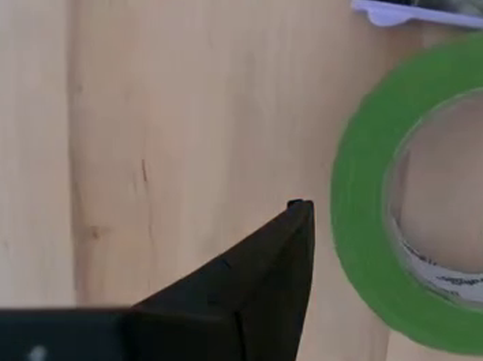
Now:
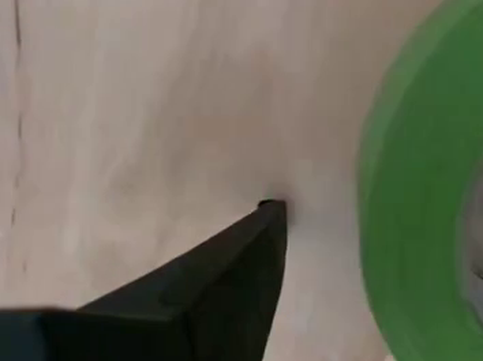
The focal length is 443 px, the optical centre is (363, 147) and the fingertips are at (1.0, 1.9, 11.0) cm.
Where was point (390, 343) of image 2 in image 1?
[370, 305]
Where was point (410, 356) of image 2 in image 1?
[383, 311]
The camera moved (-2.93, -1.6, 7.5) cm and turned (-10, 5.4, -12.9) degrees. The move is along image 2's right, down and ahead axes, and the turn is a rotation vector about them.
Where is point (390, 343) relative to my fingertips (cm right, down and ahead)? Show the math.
In image 1: (370, 305)
Lens distortion: small
Corrected for the turn = (370, 305) rotated by (10, -5.4, 12.9) degrees = (303, 217)
Parallax in y = 217 - 343 = -126 px
Pixels from centre = 217 - 147 = 70 px
Depth = (focal length * move down - pixels from centre * move ahead) / parallax = (443 * (-1.6) - 70 * 7.5) / (-126) = (-708.8 - 525) / (-126) = -1233.8 / (-126) = 9.8 cm
Right of the camera = (x - centre x) * depth / focal length = (390 - 363) * 9.8 / 443 = 0.6 cm
Down from the camera = (y - centre y) * depth / focal length = (343 - 147) * 9.8 / 443 = 4.3 cm
From the fingertips = (right, down, depth) - fingertips = (0.6, 4.3, 9.8) - (1.0, 1.9, 11.0) = (-0.4, 2.4, -1.2) cm
Between the fingers? no
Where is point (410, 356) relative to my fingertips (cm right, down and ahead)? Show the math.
In image 1: (383, 311)
Lens distortion: small
Corrected for the turn = (383, 311) rotated by (10, -5.4, 12.9) degrees = (314, 224)
Parallax in y = 224 - 356 = -132 px
Pixels from centre = 224 - 147 = 77 px
Depth = (focal length * move down - pixels from centre * move ahead) / parallax = (443 * (-1.6) - 77 * 7.5) / (-132) = (-708.8 - 577.5) / (-132) = -1286.3 / (-132) = 9.7 cm
Right of the camera = (x - centre x) * depth / focal length = (410 - 363) * 9.7 / 443 = 1.0 cm
Down from the camera = (y - centre y) * depth / focal length = (356 - 147) * 9.7 / 443 = 4.6 cm
From the fingertips = (right, down, depth) - fingertips = (1.0, 4.6, 9.7) - (1.0, 1.9, 11.0) = (0.0, 2.7, -1.3) cm
Between the fingers? no
